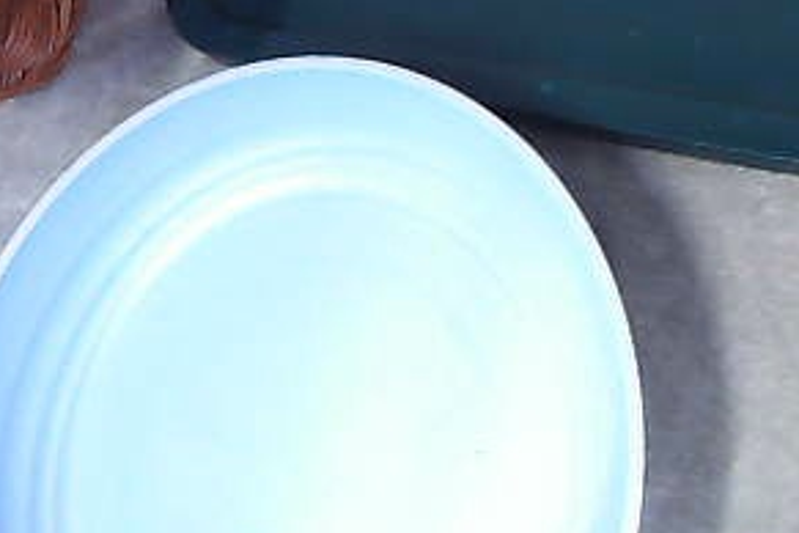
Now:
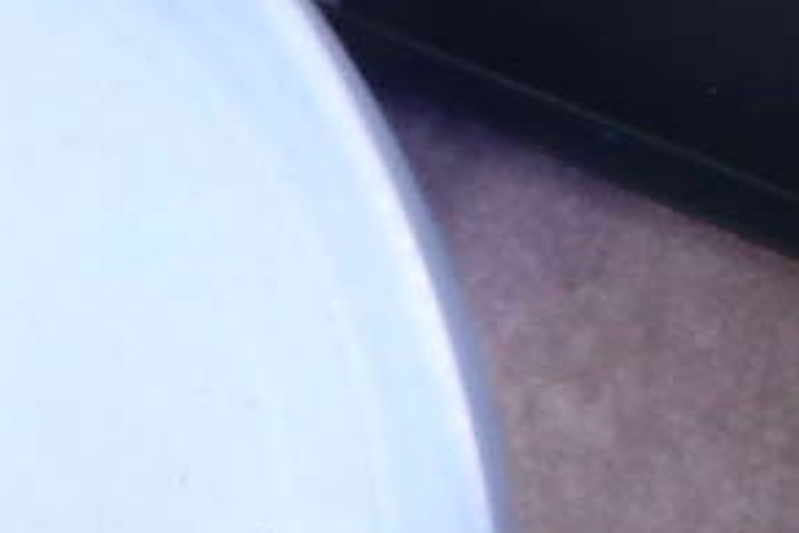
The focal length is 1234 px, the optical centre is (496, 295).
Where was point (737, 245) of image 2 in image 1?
[673, 162]
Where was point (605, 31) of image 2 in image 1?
[534, 3]
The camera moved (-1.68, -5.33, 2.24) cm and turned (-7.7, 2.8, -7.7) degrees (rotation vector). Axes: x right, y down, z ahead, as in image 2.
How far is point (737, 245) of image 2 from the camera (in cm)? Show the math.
Same point in image 1: (673, 162)
Lens distortion: small
Without the rotation = (673, 162) rotated by (7.7, -2.8, 7.7) degrees = (643, 14)
Disparity in y = 14 - 245 = -231 px
Pixels from centre = 14 - 295 = -281 px
Depth = (focal length * move down - pixels from centre * move ahead) / disparity = (1234 * (-5.33) - (-281) * 2.24) / (-231) = (-6577.22 - (-629.44)) / (-231) = -5947.78 / (-231) = 25.7 cm
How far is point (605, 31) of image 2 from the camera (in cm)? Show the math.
Same point in image 1: (534, 3)
Lens distortion: small
Without the rotation = (534, 3) rotated by (7.7, -2.8, 7.7) degrees = (526, -174)
Disparity in y = -174 - 31 = -205 px
Pixels from centre = -174 - 295 = -469 px
Depth = (focal length * move down - pixels from centre * move ahead) / disparity = (1234 * (-5.33) - (-469) * 2.24) / (-205) = (-6577.22 - (-1050.56)) / (-205) = -5526.66 / (-205) = 27.0 cm
